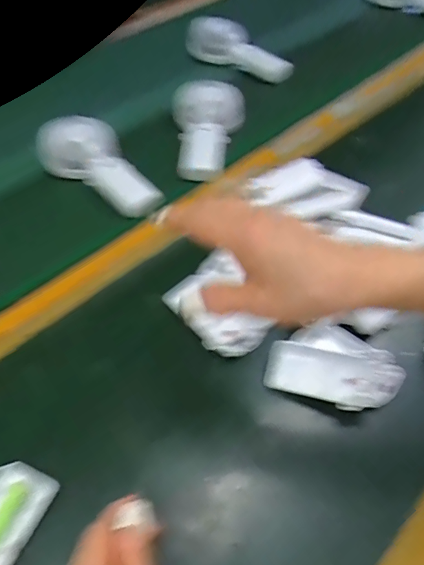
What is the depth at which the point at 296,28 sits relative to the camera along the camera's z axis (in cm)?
125.7

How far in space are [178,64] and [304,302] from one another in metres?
0.761

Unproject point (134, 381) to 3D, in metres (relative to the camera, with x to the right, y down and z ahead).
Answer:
(-0.072, 0.092, 0.414)

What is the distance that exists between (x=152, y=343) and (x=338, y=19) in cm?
116.6

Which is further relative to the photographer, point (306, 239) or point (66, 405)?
point (66, 405)

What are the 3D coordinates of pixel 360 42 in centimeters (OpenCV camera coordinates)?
(40.0, -64.6, 120.3)

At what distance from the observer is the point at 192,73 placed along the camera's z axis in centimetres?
84.7

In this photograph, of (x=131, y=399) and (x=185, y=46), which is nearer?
(x=131, y=399)

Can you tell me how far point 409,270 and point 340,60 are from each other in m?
1.224

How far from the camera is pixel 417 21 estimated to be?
104.4cm

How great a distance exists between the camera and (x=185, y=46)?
33.70 inches

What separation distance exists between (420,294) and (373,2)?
113.6cm

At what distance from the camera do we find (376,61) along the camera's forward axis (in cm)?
119.6

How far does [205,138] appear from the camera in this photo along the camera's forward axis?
61.5 centimetres

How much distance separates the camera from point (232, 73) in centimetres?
84.3

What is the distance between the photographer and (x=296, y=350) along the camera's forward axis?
0.426 meters

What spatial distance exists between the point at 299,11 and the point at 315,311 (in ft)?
4.084

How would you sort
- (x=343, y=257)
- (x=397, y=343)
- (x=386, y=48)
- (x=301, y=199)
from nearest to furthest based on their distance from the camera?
(x=343, y=257), (x=397, y=343), (x=301, y=199), (x=386, y=48)

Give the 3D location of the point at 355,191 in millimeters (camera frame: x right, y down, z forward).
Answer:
(176, -111, 548)

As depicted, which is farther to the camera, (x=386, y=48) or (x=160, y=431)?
(x=386, y=48)

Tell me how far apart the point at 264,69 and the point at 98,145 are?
1.212 feet

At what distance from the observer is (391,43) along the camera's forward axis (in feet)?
3.721

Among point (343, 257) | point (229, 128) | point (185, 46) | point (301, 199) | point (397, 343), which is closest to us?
point (343, 257)
